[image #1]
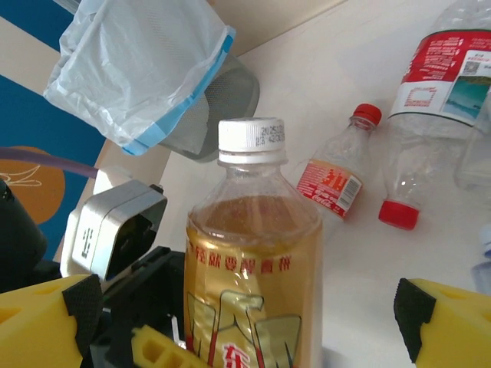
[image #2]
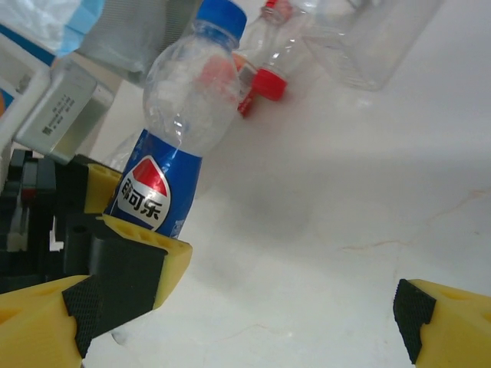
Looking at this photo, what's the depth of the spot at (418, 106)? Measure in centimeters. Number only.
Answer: 20.5
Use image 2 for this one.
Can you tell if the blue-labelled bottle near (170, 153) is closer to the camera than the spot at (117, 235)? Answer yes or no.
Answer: no
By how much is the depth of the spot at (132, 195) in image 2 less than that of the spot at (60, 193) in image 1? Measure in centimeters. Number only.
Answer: 46.0
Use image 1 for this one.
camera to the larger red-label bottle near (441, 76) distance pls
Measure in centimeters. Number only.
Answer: 27.1
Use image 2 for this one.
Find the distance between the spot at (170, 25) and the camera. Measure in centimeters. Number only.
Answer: 51.0
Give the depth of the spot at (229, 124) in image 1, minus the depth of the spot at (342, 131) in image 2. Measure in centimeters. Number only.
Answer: -10.9
